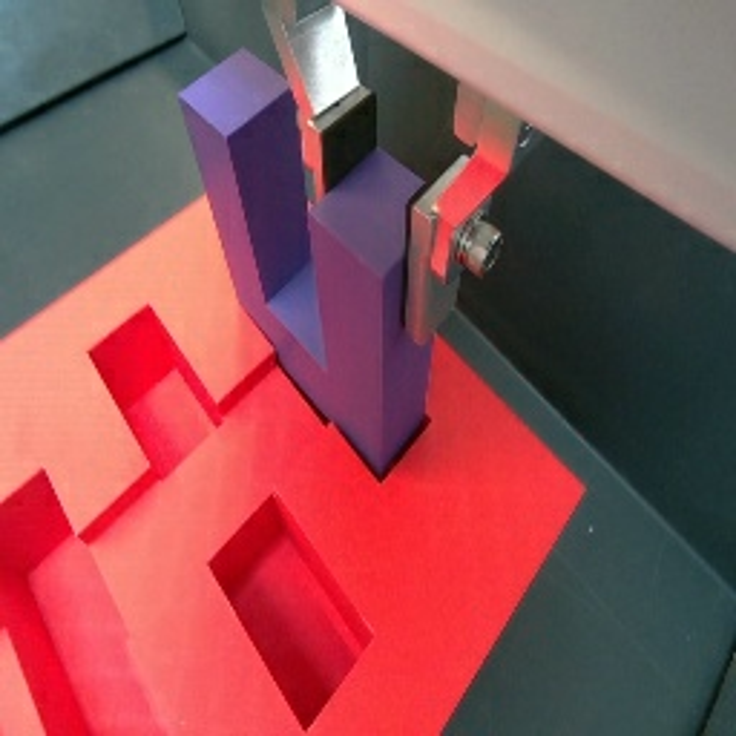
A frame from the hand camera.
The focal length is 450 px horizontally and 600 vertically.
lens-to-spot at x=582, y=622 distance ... 222 mm
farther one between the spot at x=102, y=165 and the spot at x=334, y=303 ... the spot at x=102, y=165
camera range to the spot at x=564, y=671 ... 212 mm
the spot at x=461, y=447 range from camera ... 199 mm
